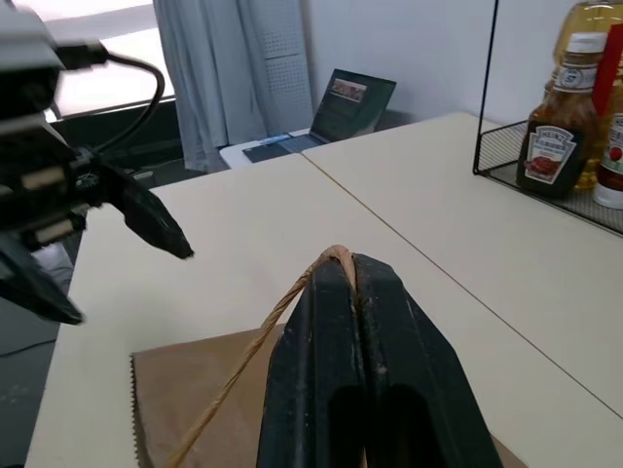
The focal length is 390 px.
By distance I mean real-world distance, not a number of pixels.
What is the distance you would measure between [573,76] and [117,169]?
0.481 m

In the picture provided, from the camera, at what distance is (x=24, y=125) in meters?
0.186

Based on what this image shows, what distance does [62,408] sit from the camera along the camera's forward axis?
301 millimetres

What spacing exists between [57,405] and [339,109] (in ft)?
3.455

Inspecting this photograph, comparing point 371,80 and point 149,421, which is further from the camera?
point 371,80

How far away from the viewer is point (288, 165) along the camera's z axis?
700 mm

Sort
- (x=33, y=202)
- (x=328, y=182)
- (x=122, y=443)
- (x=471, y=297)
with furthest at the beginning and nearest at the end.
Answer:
(x=328, y=182), (x=471, y=297), (x=122, y=443), (x=33, y=202)

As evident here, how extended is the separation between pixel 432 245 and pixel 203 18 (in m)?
1.259

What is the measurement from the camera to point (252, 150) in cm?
123.5

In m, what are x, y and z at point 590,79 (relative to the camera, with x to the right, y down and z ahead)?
(0.315, -0.174, 0.429)

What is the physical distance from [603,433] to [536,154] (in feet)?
1.143

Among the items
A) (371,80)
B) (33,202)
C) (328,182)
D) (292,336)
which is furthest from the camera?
(371,80)

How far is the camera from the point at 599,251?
40.4 cm

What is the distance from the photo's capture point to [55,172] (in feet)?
0.671

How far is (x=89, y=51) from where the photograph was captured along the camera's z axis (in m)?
0.188

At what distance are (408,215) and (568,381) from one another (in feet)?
0.877

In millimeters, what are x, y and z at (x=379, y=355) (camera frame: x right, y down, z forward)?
(11, 19, 62)

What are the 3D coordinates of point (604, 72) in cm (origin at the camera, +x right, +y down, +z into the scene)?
(33.2, -18.3, 43.0)

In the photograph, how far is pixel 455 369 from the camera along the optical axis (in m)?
0.063

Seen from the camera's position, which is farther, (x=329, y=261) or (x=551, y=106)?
(x=551, y=106)

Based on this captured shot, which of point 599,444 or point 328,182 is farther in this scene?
point 328,182

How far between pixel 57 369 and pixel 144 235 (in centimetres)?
20.9

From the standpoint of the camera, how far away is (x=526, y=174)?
509 mm
